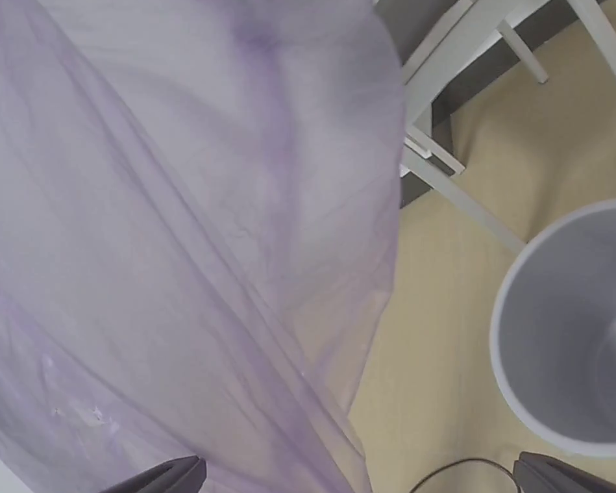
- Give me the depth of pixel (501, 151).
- 0.741 m
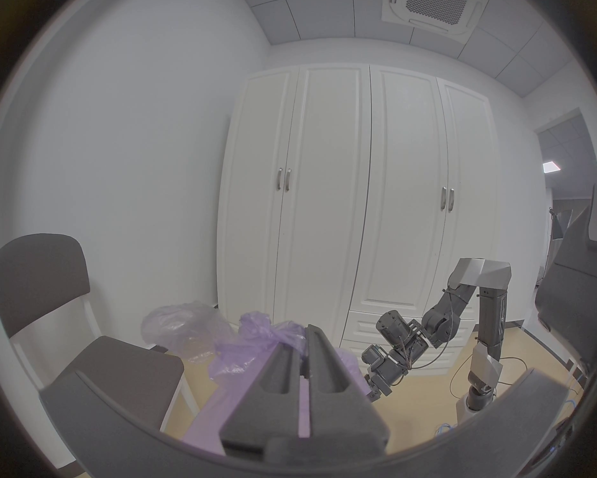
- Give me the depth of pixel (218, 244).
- 0.922 m
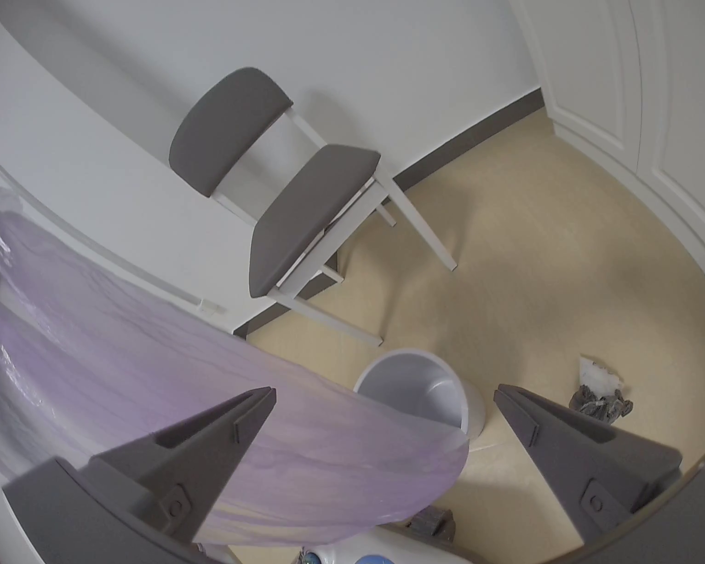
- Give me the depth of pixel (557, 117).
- 0.486 m
